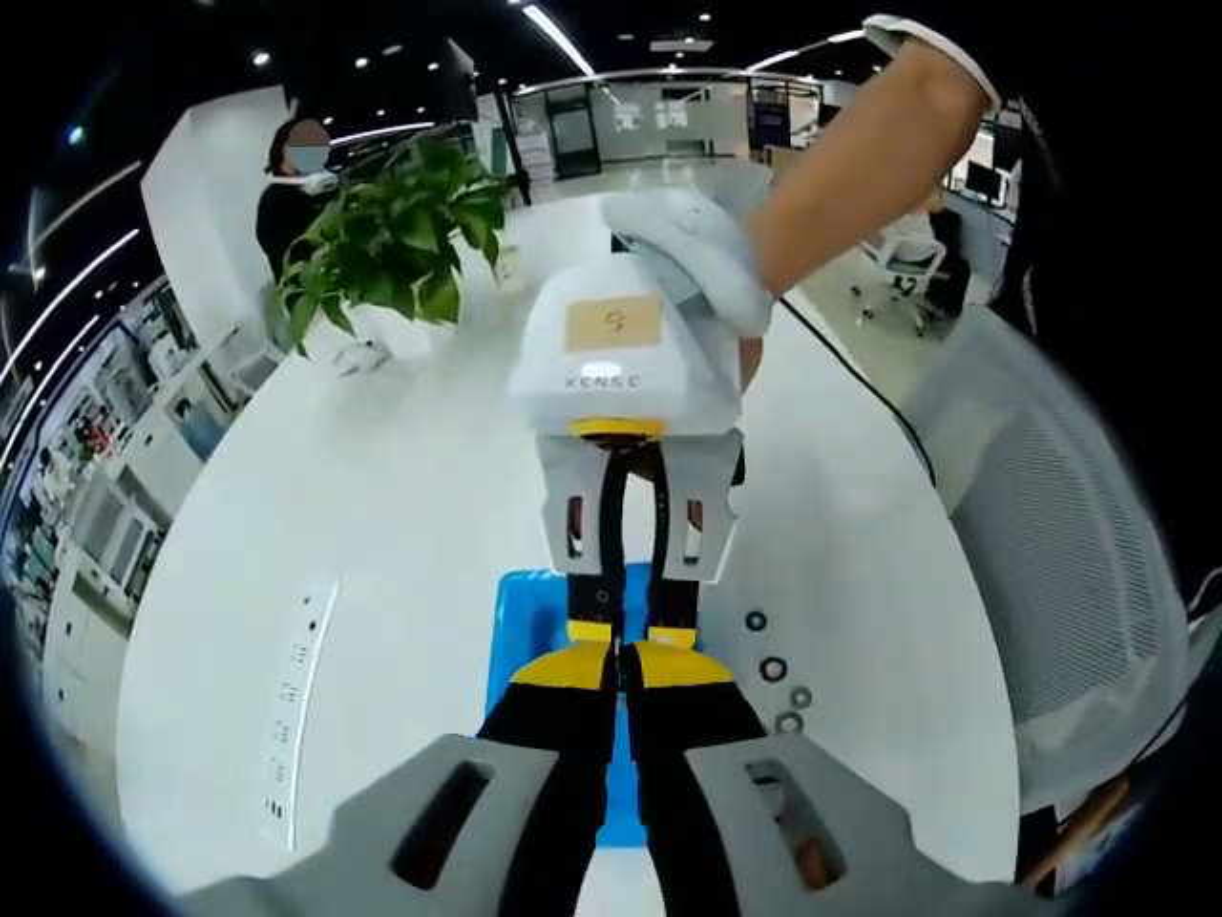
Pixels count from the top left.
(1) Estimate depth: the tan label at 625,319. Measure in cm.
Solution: 9.8
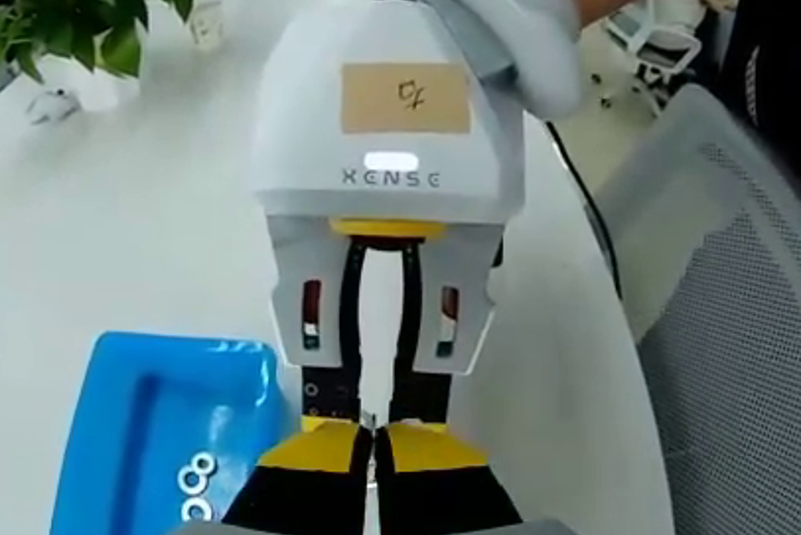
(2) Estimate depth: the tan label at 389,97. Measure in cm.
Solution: 7.9
